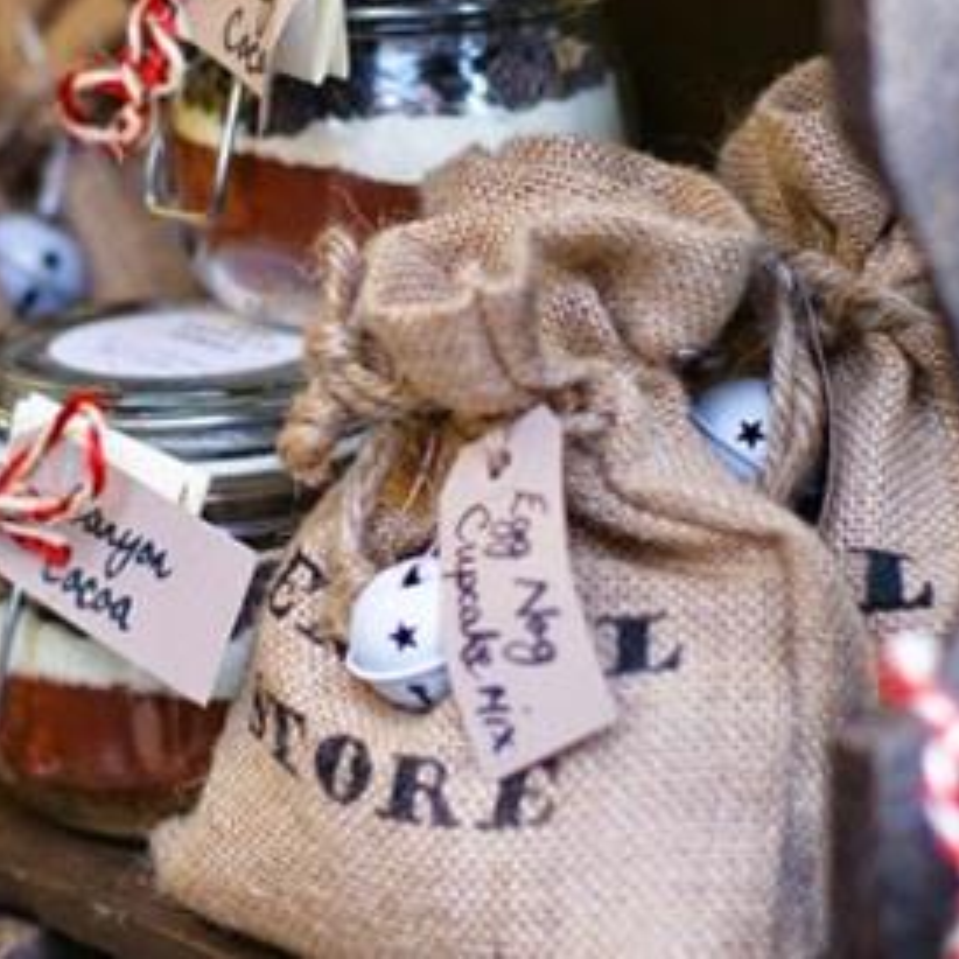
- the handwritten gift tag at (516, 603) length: 0.07m.
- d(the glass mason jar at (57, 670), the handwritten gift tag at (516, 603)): 0.16m.
